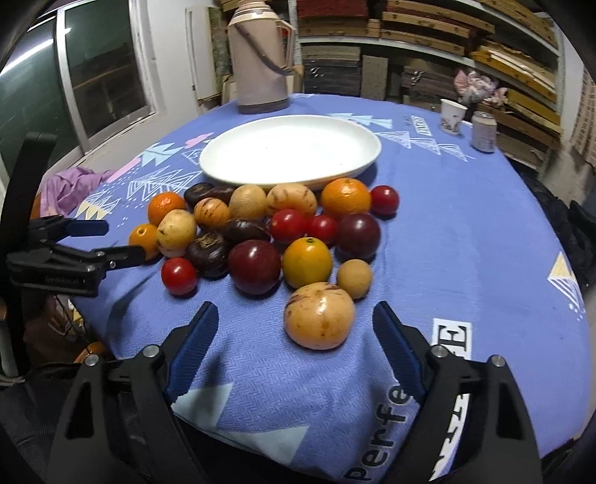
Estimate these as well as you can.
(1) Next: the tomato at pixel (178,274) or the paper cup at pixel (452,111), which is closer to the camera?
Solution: The tomato
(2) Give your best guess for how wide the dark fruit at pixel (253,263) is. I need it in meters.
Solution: 0.037 m
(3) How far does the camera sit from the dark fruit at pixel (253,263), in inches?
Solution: 6.1 in
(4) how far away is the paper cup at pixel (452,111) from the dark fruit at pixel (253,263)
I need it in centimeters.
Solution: 58.5 cm
